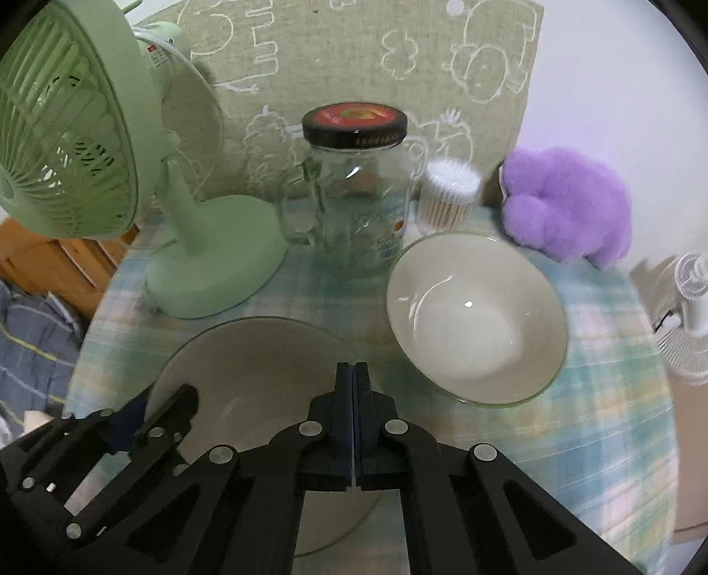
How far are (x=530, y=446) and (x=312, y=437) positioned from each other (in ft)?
0.615

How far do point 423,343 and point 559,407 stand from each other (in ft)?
0.451

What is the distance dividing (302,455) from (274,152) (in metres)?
0.315

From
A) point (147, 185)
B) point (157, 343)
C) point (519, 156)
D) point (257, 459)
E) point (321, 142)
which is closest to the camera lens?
point (257, 459)

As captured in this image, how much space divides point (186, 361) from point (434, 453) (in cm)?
14.0

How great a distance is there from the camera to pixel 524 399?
122 millimetres

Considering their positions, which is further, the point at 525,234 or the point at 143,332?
the point at 525,234

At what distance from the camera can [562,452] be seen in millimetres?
152

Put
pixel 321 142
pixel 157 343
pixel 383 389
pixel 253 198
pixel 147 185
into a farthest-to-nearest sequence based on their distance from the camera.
pixel 253 198 > pixel 157 343 > pixel 383 389 > pixel 321 142 > pixel 147 185

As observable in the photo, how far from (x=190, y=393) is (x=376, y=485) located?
0.397 feet

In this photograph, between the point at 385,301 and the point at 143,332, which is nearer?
the point at 385,301

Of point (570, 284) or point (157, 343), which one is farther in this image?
point (570, 284)

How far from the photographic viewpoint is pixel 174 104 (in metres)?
0.224

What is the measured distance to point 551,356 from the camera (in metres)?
0.140

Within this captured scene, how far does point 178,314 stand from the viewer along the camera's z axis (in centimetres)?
23.4

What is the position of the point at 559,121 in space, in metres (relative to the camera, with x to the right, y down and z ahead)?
(0.245, -0.201, 0.226)

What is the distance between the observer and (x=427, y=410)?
185mm

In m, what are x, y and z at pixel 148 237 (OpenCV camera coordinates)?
(-0.284, -0.074, 0.313)

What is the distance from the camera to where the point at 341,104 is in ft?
0.597

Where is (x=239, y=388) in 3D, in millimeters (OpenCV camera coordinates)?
(-71, 62, 157)

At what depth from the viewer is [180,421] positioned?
11.3 centimetres

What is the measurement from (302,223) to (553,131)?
12.89 inches

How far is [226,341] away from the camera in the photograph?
0.150 meters
